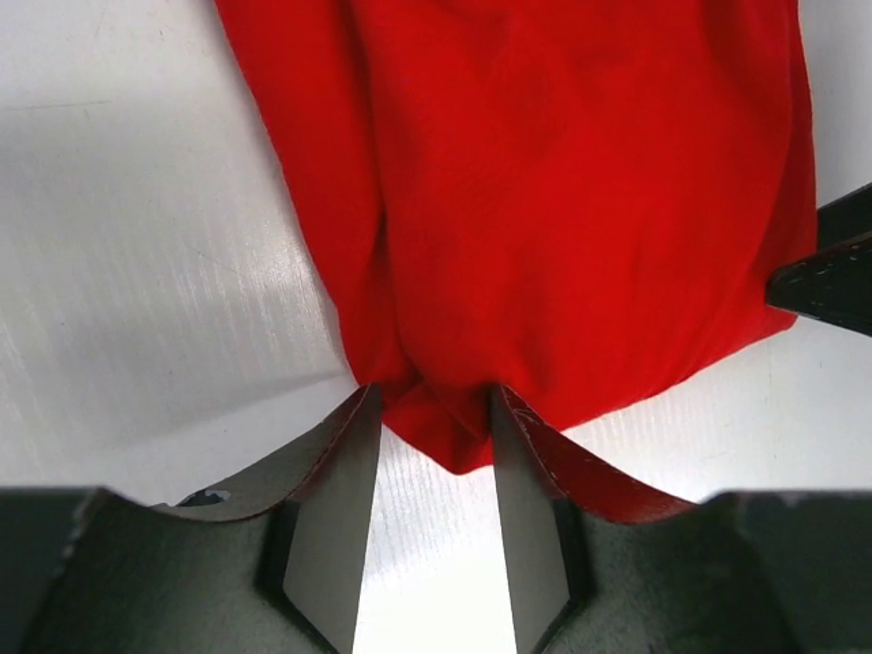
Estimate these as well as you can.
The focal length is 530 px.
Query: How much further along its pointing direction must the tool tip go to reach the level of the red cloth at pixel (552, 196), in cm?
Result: Approximately 3.4 cm.
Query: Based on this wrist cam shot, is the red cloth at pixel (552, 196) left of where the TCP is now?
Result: No.
